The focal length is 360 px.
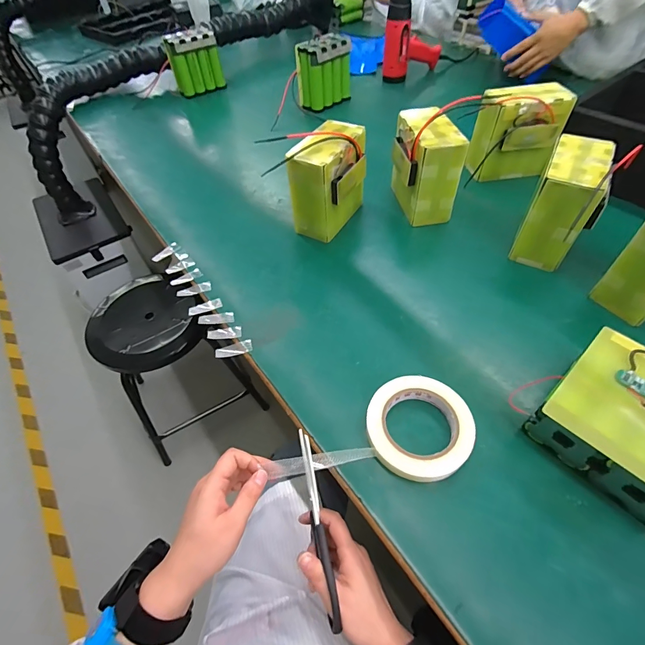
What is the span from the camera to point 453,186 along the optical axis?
599 mm

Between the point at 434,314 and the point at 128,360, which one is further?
the point at 128,360

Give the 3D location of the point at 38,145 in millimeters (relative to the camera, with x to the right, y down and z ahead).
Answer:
(-845, -528, 1069)

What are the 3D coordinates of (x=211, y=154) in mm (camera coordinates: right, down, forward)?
(-377, -571, 1221)

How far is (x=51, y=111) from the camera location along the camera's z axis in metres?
1.062

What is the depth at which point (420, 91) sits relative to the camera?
1.118 m

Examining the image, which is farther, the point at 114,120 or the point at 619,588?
the point at 114,120

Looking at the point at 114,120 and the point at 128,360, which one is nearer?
the point at 128,360

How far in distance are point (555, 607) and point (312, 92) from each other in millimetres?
1087

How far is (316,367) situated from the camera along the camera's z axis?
48.4 centimetres

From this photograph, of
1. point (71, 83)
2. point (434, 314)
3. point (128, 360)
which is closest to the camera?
point (434, 314)

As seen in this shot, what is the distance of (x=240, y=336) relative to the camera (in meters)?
0.521

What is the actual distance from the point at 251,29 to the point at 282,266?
1.090 m

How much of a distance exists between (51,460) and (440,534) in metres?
1.260

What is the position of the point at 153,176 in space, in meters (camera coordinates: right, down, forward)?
(-0.401, -0.347, 0.855)

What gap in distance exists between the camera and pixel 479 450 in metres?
0.403

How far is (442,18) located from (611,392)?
5.269 feet

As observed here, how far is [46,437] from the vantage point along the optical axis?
117.6 cm

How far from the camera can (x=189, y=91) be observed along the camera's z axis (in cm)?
109.0

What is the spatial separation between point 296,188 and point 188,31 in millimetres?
828

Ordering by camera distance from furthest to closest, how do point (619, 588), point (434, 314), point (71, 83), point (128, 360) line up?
point (71, 83) → point (128, 360) → point (434, 314) → point (619, 588)

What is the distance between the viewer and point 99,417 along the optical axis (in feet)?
3.842

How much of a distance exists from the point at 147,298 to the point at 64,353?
0.714 metres
